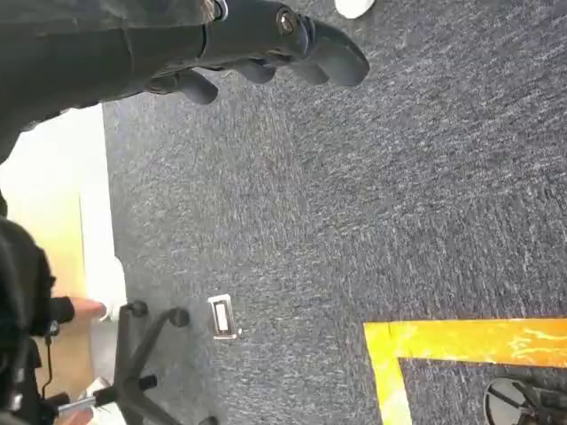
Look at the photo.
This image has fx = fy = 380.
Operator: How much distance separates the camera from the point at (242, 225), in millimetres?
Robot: 850 mm from the camera.
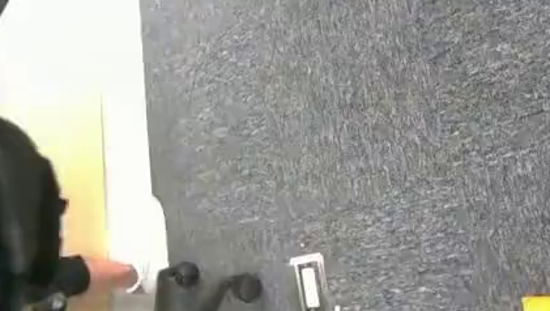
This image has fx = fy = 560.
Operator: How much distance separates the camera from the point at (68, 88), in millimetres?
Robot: 1505 mm from the camera.
